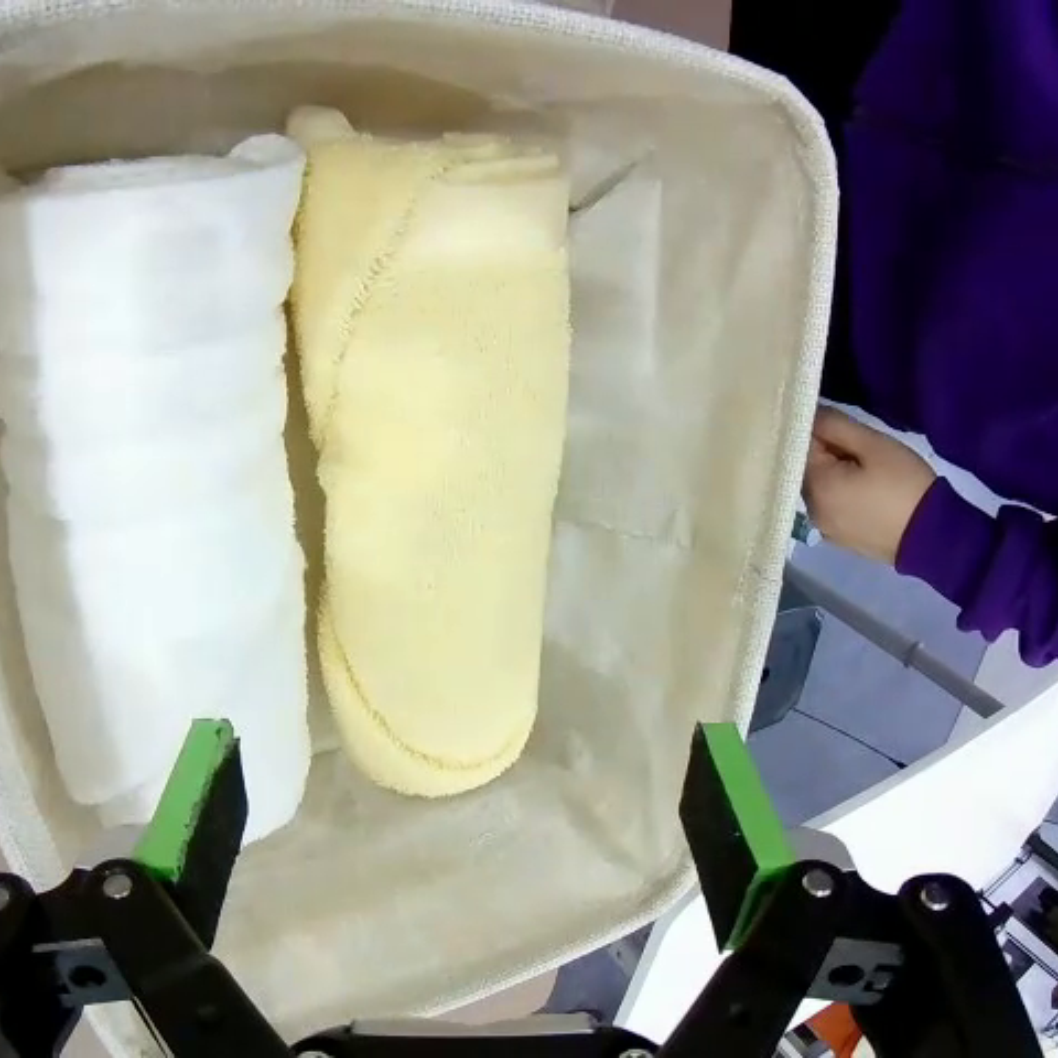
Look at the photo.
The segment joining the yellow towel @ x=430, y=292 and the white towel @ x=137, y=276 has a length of 0.071 meters.
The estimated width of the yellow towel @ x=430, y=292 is 0.070 meters.
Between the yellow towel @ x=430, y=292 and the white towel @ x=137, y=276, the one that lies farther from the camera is the yellow towel.
